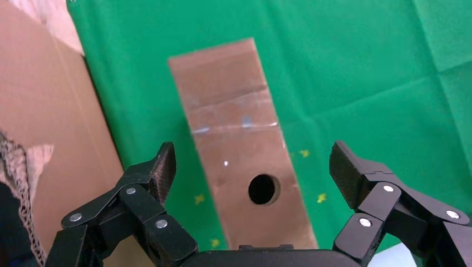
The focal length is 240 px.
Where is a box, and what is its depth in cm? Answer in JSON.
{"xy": [234, 111], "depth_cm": 14.1}
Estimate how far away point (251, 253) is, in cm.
7.1
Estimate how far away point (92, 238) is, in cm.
8.9
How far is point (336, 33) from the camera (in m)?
0.397
